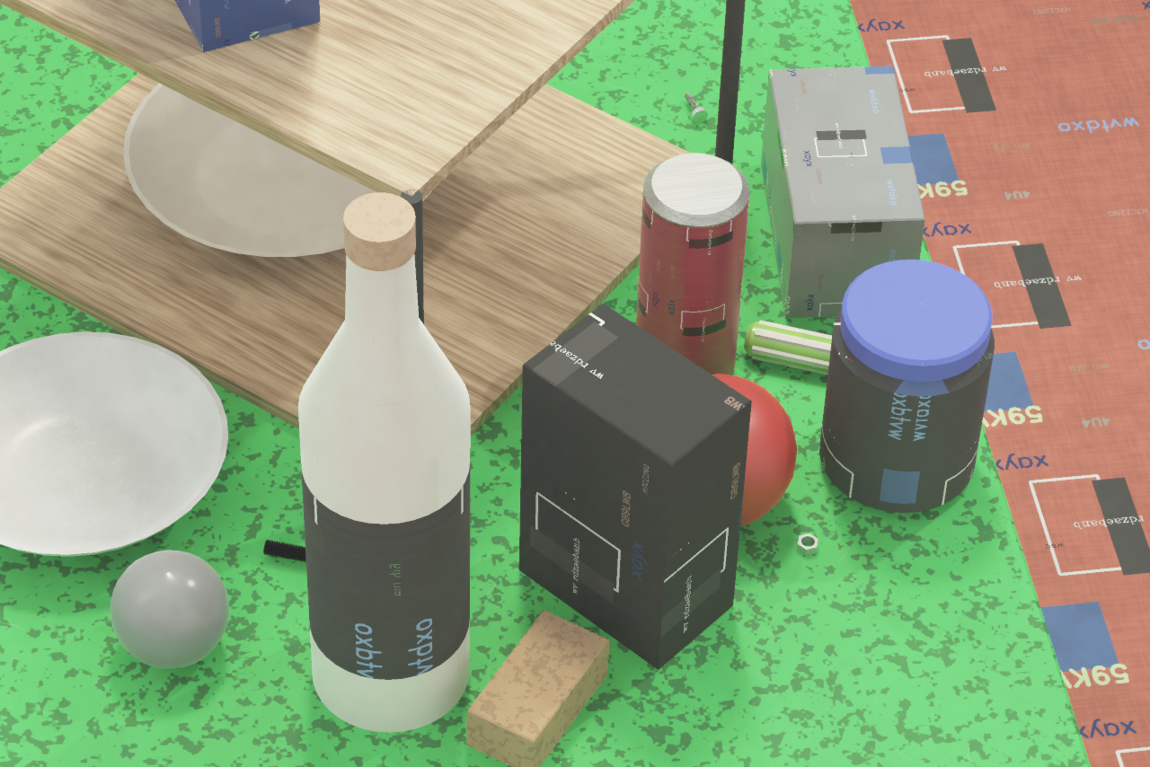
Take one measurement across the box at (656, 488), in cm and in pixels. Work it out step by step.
True size ≈ 10.8 cm
Opposite edges: (520, 476), (742, 496)
Size in the image = √((742 - 520)² + (496 - 476)²) = 223 px
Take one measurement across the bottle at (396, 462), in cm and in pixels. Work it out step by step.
True size ≈ 7.4 cm
Opposite edges: (301, 462), (469, 462)
Size in the image = 469 - 301 = 168 px
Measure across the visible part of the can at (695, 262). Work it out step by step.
True size ≈ 5.2 cm
Opposite edges: (640, 258), (743, 266)
Size in the image = √((743 - 640)² + (266 - 258)²) = 103 px
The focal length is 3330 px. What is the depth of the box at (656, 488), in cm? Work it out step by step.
Depth = focal length × true size / size in the image = 3330 × 10.8 / 223 = 161.3 cm
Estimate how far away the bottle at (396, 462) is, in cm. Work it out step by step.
Depth = focal length × true size / size in the image = 3330 × 7.4 / 168 = 146.7 cm
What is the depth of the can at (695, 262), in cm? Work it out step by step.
Depth = focal length × true size / size in the image = 3330 × 5.2 / 103 = 168.1 cm
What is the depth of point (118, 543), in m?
1.619
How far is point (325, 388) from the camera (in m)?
1.447
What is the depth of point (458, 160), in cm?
156.4
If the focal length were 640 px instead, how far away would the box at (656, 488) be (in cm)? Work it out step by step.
Depth = focal length × true size / size in the image = 640 × 10.8 / 223 = 31.0 cm
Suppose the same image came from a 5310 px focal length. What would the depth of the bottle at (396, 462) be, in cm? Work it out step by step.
Depth = focal length × true size / size in the image = 5310 × 7.4 / 168 = 233.9 cm
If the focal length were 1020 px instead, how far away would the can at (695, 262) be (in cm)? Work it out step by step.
Depth = focal length × true size / size in the image = 1020 × 5.2 / 103 = 51.5 cm
